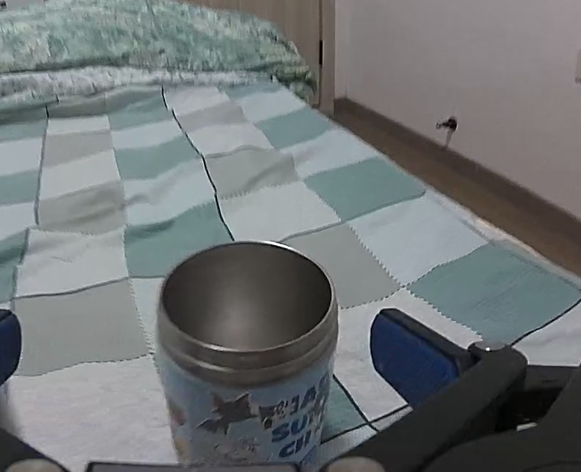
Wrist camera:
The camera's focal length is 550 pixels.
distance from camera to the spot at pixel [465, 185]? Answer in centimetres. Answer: ~181.0 cm
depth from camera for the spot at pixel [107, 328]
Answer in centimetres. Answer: ~37.5 cm
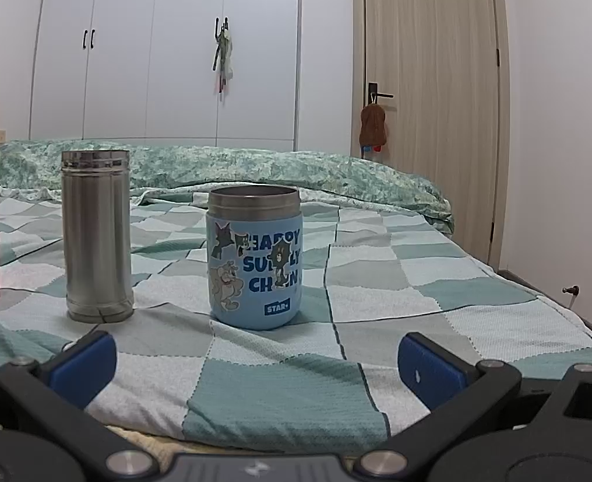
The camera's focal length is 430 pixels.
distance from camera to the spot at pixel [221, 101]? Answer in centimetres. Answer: ~226.5 cm
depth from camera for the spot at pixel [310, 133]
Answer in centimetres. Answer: ~227.3 cm
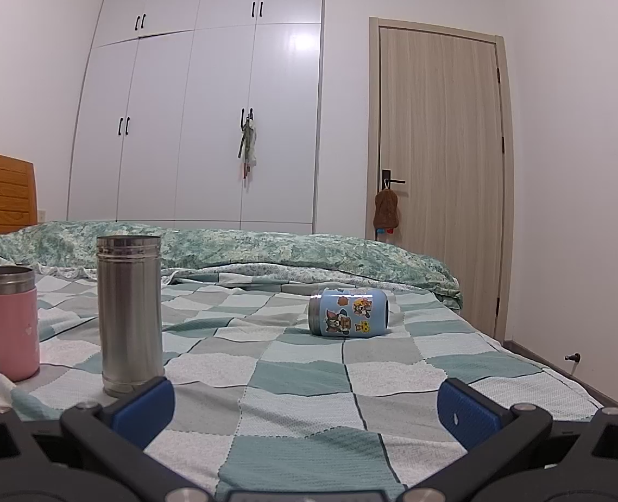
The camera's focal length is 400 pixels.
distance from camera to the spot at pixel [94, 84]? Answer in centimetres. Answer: ~243.5 cm
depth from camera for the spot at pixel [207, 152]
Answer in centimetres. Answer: ~237.4 cm
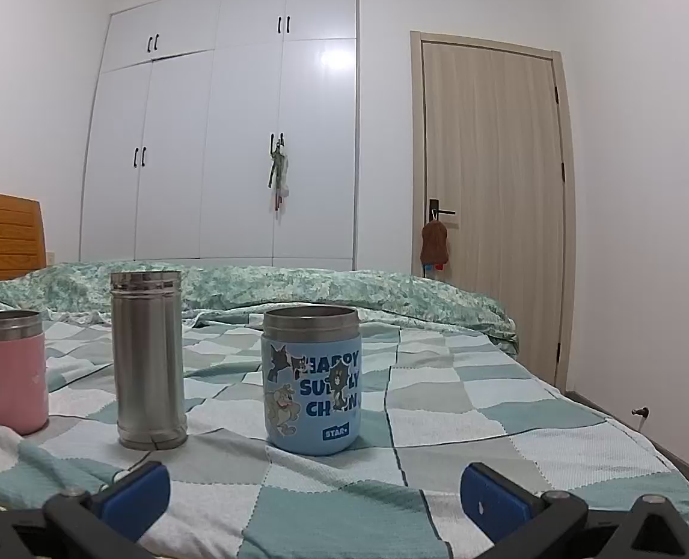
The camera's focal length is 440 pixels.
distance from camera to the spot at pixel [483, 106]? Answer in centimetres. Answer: ~229.8 cm
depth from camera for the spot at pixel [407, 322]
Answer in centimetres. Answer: ~108.3 cm
